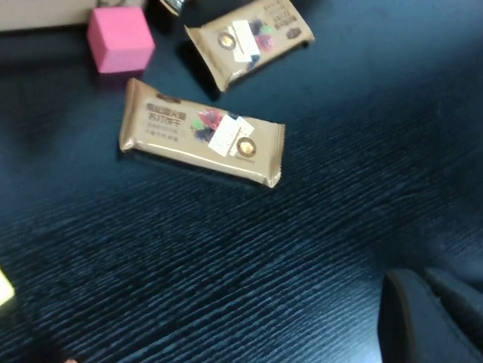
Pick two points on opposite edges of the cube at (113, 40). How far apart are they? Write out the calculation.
Real size ≈ 5.4 cm
Edges: (88, 42), (153, 38)
Size in pixels = √((153 − 88)² + (42 − 38)²) = 65 px
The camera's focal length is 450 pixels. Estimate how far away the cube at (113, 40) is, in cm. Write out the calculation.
Distance from the camera = focal length × real size / size in pixels = 450 × 5.4 / 65 = 37.4 cm
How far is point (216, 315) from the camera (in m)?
0.34
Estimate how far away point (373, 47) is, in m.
0.52
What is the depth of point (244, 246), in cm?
37.4
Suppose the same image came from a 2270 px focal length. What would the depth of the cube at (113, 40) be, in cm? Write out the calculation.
Distance from the camera = focal length × real size / size in pixels = 2270 × 5.4 / 65 = 188.6 cm
